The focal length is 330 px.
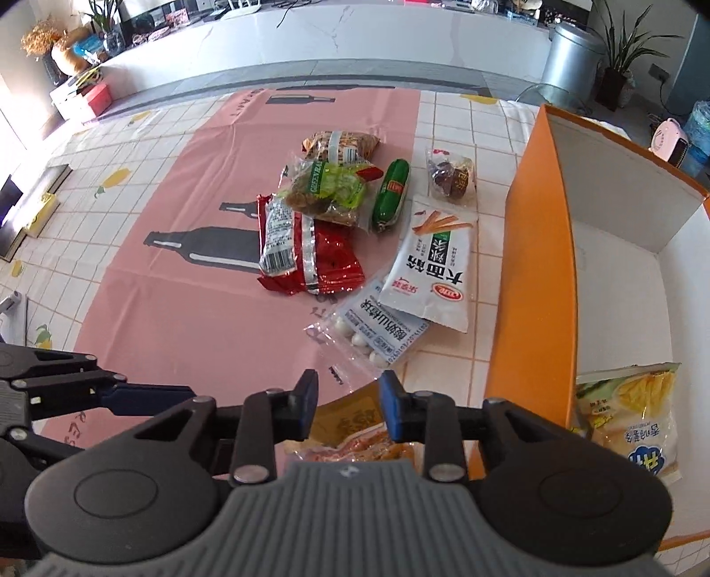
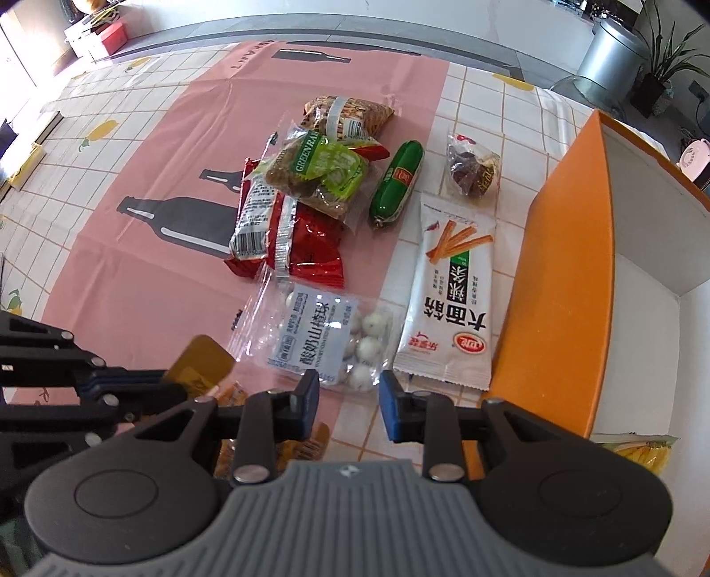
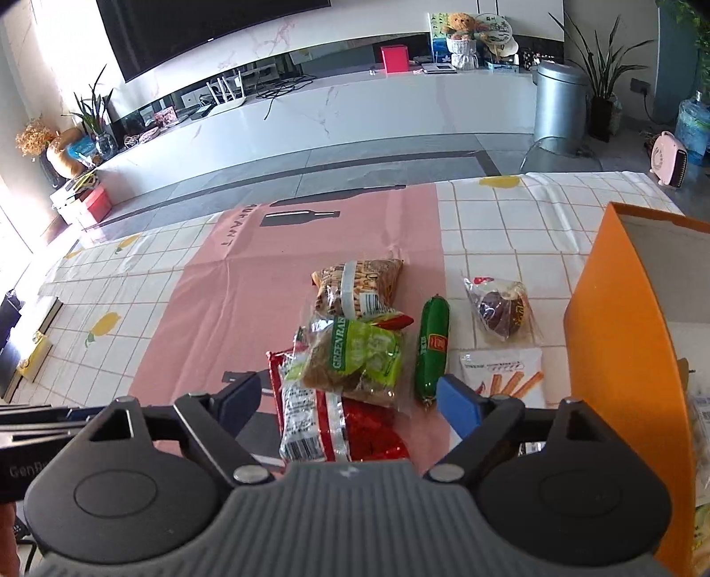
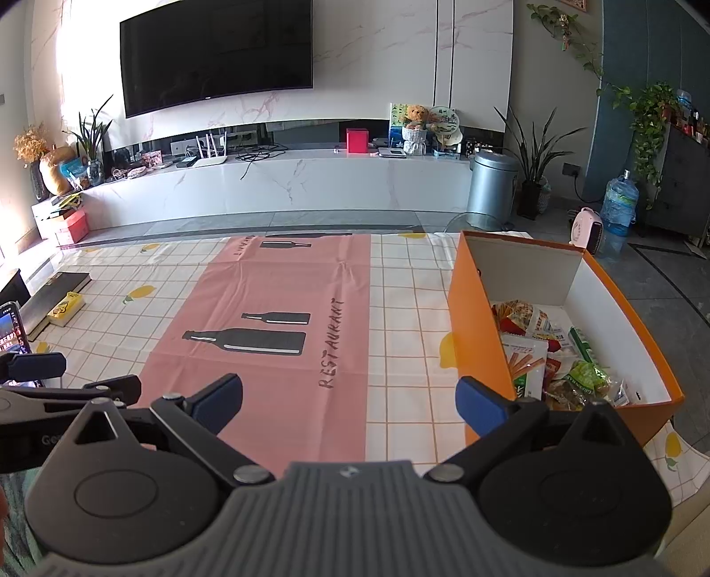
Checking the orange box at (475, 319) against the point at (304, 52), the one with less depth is the orange box at (475, 319).
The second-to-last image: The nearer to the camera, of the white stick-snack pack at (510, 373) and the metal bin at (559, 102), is the white stick-snack pack.
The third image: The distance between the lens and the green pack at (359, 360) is 0.200 m.
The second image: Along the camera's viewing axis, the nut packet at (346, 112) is 0.227 m out.
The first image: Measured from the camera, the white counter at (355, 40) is 1.237 m away.
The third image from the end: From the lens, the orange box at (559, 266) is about 0.158 m away.
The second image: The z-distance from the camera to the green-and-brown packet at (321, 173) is 0.204 m.
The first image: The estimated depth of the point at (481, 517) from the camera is 0.044 m.
